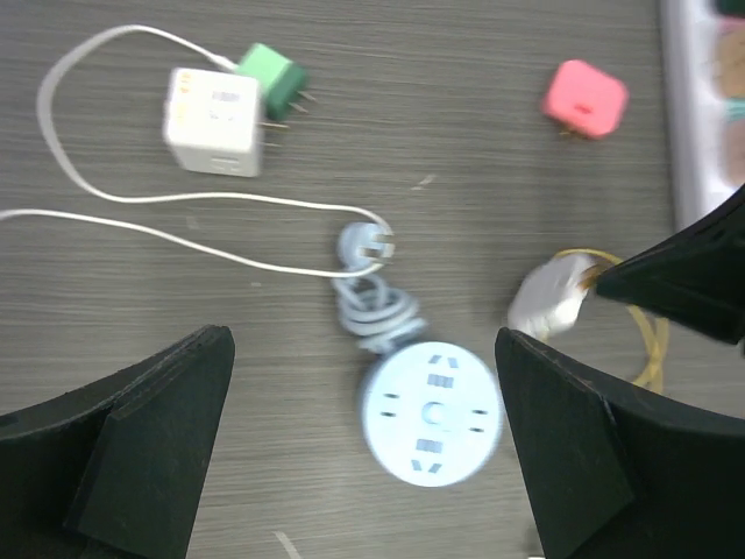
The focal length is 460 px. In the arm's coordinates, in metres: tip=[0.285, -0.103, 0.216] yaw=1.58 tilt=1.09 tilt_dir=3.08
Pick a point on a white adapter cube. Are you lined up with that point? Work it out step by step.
White adapter cube: at (213, 133)
Where the gripper would land if it went straight down: (329, 361)
Error right in the image ≈ -0.082 m
Error up in the image ≈ 0.146 m
Image right, in the arm's axes = (cos(yaw), sin(yaw)) = (cos(1.58), sin(1.58)) = (-0.009, 1.000)
Image up, in the arm's axes = (-sin(yaw), cos(yaw)) = (-1.000, -0.009)
Move = error right × image right + error up × image up = -0.082 × (-0.009, 1.000) + 0.146 × (-1.000, -0.009) = (-0.145, -0.083) m
Goal = tip + move = (0.285, -0.103) + (-0.145, -0.083) = (0.140, -0.186) m
Distance to move = √((-0.145)² + (-0.083)²) = 0.167 m
Lined up (within 0.02 m)? 0.167 ≥ 0.02, so no
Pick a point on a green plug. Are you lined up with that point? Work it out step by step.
Green plug: at (283, 80)
Where the gripper would land if it went straight down: (329, 361)
Error right in the image ≈ -0.040 m
Error up in the image ≈ 0.208 m
Image right, in the arm's axes = (cos(yaw), sin(yaw)) = (cos(1.58), sin(1.58)) = (-0.009, 1.000)
Image up, in the arm's axes = (-sin(yaw), cos(yaw)) = (-1.000, -0.009)
Move = error right × image right + error up × image up = -0.040 × (-0.009, 1.000) + 0.208 × (-1.000, -0.009) = (-0.208, -0.042) m
Goal = tip + move = (0.285, -0.103) + (-0.208, -0.042) = (0.077, -0.145) m
Distance to move = √((-0.208)² + (-0.042)²) = 0.212 m
Lined up (within 0.02 m)? 0.212 ≥ 0.02, so no
